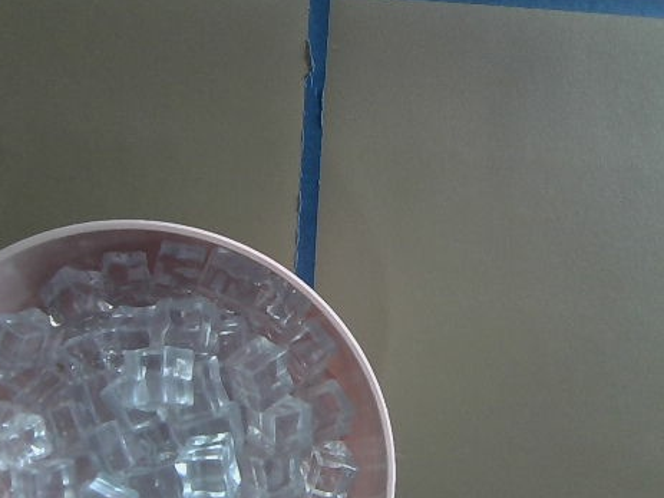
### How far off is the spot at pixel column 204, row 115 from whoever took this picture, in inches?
13.5 inches

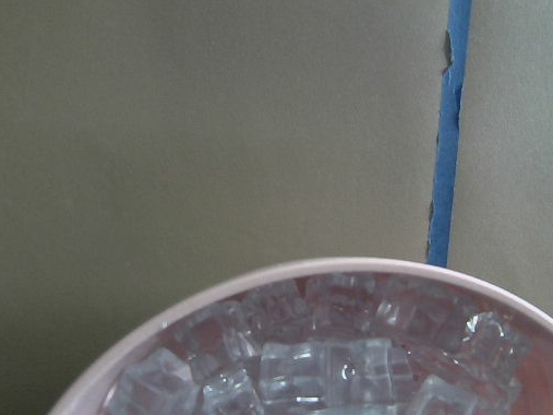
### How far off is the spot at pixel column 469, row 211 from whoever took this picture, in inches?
9.3 inches

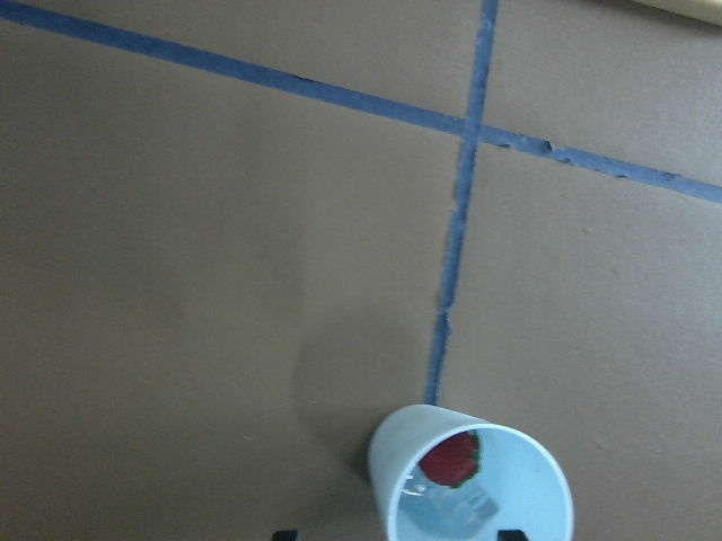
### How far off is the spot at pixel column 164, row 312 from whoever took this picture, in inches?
10.3 inches

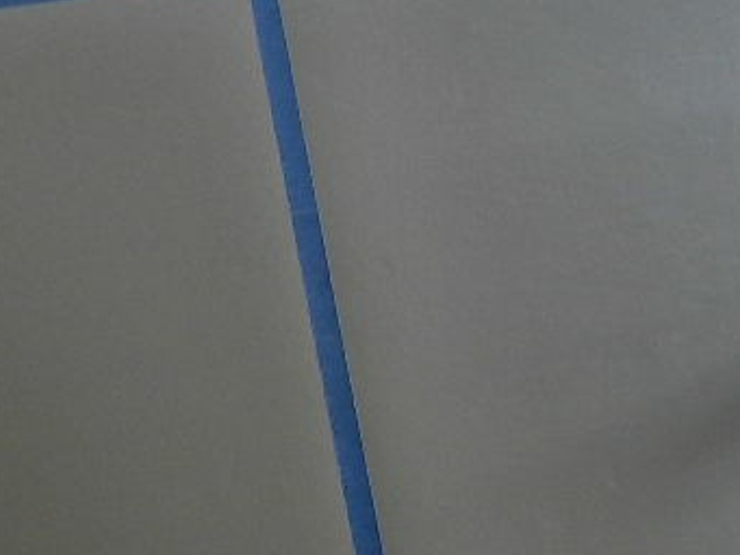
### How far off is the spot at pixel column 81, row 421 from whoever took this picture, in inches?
14.1 inches

